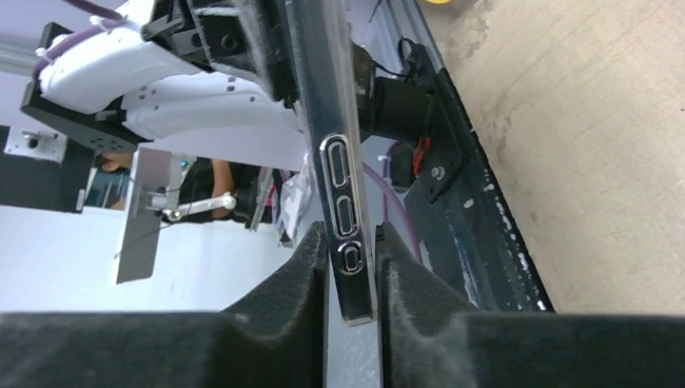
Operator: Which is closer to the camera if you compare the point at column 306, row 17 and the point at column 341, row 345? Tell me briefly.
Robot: The point at column 306, row 17 sits closer.
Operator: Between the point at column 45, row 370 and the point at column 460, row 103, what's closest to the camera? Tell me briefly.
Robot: Should be the point at column 45, row 370.
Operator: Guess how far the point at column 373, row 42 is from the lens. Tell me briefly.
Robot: Its depth is about 27.6 in.
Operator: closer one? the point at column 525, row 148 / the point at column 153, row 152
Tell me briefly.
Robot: It looks like the point at column 525, row 148 is nearer.
